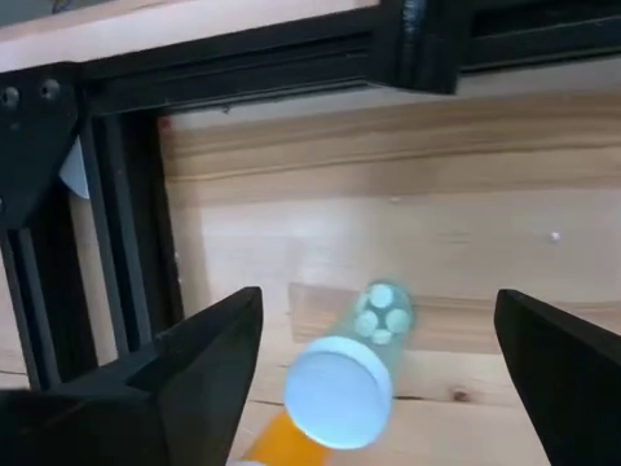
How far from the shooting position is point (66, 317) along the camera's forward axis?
195mm

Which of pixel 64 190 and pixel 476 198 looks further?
pixel 64 190

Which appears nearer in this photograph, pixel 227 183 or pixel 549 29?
pixel 549 29

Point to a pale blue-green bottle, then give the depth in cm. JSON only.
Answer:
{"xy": [360, 356], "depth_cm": 9.3}

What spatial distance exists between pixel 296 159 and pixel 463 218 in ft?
0.201

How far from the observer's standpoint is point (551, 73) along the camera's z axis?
0.116 m

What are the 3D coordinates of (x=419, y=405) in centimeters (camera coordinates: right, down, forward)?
(4.0, 6.4, 15.0)

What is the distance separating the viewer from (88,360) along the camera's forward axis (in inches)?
8.01

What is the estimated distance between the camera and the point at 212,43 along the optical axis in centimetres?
13.4

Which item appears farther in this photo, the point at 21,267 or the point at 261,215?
the point at 21,267

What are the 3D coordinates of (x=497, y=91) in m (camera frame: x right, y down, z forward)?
(0.057, -0.043, 0.122)

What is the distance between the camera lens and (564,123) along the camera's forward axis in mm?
117

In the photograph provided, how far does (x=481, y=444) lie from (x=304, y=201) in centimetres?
10.8

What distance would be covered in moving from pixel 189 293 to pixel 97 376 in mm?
116

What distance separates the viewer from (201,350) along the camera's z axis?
7.3cm

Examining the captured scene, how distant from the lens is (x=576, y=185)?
0.118 m

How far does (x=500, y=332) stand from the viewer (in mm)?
101

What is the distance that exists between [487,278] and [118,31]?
0.164 metres
